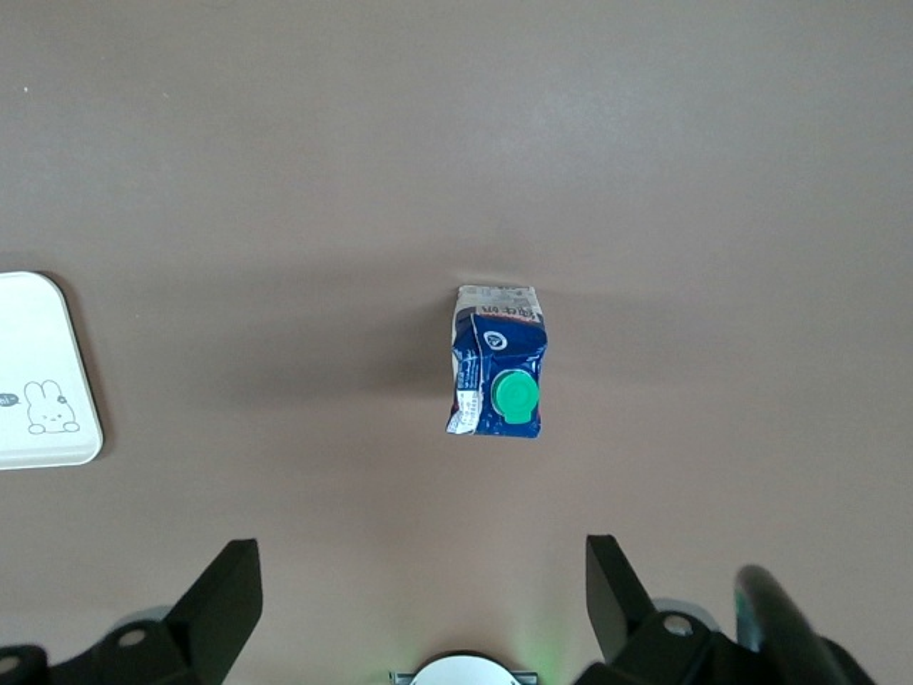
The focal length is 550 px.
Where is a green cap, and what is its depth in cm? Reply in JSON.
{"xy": [515, 391], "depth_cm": 37.4}
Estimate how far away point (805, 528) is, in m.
0.620
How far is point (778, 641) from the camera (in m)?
0.097
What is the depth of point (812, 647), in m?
0.093
